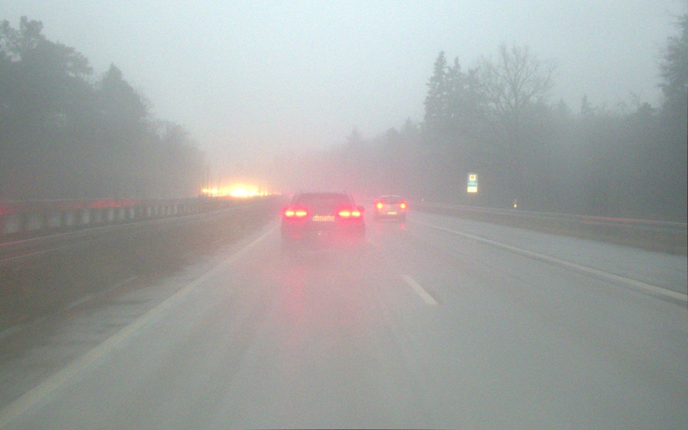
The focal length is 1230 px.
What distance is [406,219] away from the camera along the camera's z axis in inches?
2543

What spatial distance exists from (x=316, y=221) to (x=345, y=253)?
0.90 m

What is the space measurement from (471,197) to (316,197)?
5474 centimetres

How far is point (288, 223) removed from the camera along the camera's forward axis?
2574cm

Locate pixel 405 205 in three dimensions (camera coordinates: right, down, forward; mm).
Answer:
(3367, -267, 64557)

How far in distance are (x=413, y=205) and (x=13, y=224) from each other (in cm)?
4861

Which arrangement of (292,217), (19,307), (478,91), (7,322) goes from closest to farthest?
(7,322) < (19,307) < (292,217) < (478,91)

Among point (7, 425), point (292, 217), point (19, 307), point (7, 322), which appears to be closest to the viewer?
point (7, 425)

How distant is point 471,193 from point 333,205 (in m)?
54.6

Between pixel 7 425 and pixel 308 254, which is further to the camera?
pixel 308 254

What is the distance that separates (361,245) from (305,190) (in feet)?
5.34

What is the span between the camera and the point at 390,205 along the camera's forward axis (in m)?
64.6

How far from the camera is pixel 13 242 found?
16748 millimetres

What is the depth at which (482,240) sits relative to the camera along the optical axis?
79.5 metres

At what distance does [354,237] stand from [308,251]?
3.26 ft

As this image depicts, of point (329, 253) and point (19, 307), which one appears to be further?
point (329, 253)

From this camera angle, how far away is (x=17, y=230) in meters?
16.8

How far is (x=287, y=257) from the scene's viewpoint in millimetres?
25579

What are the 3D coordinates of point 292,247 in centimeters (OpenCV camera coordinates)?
(-103, 76, 2557)

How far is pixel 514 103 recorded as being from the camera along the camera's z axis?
79.0 meters

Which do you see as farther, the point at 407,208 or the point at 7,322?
the point at 407,208

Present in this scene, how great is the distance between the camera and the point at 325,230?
25.7 m

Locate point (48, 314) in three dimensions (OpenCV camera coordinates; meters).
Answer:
(-3.16, 1.11, 13.22)
